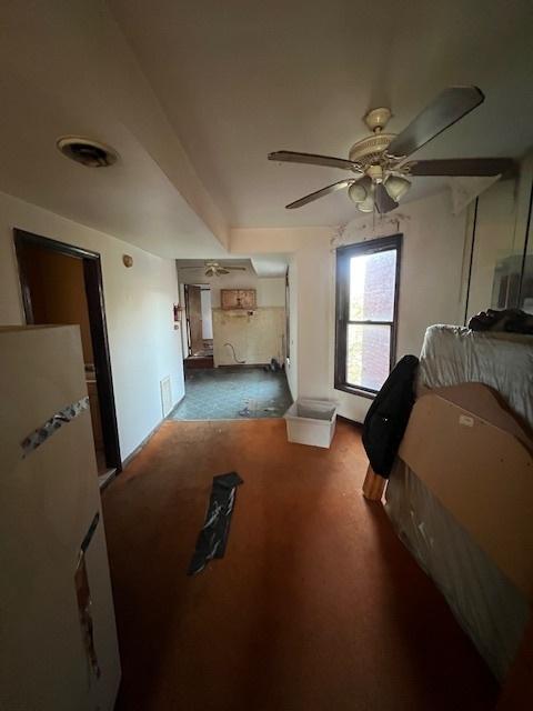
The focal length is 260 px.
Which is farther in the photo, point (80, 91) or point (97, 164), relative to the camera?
point (97, 164)

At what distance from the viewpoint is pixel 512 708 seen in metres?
0.80

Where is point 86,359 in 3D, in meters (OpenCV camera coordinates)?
(-1.96, 0.04, 2.85)

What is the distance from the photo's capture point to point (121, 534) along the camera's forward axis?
5.85 feet

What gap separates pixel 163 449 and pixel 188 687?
204cm

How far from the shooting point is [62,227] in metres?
1.88

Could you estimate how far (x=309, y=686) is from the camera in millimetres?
1042

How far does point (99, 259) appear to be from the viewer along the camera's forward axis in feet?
7.44

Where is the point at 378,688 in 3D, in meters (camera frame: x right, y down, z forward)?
(0.44, 1.31, 1.03)

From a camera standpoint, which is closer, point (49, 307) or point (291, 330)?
point (49, 307)

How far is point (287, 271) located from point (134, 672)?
4.97 m

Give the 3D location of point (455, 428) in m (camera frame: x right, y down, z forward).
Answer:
(0.90, 0.35, 1.25)

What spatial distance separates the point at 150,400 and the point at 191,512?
1.62 meters

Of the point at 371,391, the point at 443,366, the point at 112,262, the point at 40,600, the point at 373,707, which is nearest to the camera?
the point at 40,600

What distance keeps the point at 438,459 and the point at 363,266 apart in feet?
7.49

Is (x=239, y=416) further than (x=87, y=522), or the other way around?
(x=239, y=416)

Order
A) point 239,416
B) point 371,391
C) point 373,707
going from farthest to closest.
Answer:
point 239,416
point 371,391
point 373,707

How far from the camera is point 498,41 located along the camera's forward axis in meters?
0.98

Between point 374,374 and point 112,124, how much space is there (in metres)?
2.97

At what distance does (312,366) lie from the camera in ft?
11.3

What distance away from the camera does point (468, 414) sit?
1.18 metres

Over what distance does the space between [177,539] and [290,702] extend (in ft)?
3.29

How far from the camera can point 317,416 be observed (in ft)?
10.5
